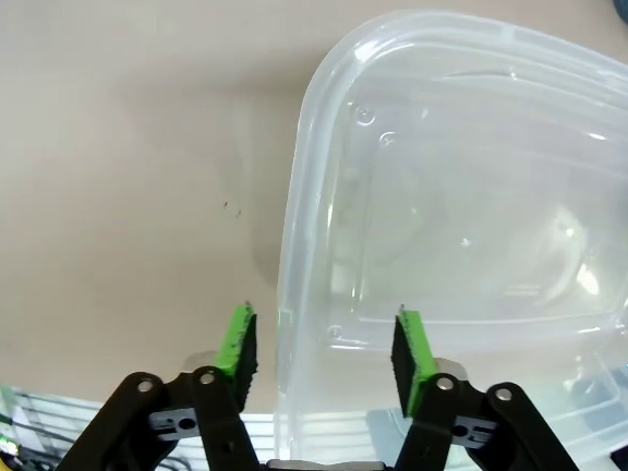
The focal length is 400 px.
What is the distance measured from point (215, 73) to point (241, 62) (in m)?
0.01

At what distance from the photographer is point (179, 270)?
8.38 inches

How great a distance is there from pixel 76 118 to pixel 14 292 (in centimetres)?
13.0

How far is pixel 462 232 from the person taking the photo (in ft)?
0.72

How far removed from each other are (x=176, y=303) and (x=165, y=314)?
0.44 inches

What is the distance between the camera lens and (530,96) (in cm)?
19.2

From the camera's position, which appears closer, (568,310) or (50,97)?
(50,97)

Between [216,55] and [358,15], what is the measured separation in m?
0.07

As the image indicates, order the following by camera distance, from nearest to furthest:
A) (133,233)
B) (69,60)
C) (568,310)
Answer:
1. (69,60)
2. (133,233)
3. (568,310)

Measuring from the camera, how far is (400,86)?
7.31 inches

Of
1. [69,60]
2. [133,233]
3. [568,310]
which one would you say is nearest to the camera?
[69,60]

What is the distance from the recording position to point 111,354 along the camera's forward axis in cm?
23.2

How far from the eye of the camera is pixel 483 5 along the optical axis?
0.17m

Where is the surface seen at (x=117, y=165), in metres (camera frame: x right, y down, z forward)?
(-0.102, -0.037, 0.187)

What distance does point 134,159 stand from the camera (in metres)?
0.19

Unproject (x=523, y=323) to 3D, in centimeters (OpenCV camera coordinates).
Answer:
(15.2, 6.3, 25.4)

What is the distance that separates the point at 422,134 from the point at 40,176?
21.1 cm

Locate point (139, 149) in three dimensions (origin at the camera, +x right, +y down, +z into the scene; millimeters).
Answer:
(-89, -44, 185)

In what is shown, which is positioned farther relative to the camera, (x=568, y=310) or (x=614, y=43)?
(x=568, y=310)

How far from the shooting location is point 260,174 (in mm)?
197

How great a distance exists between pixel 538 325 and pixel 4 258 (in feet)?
1.22

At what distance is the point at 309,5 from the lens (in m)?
0.17

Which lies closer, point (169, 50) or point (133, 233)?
point (169, 50)
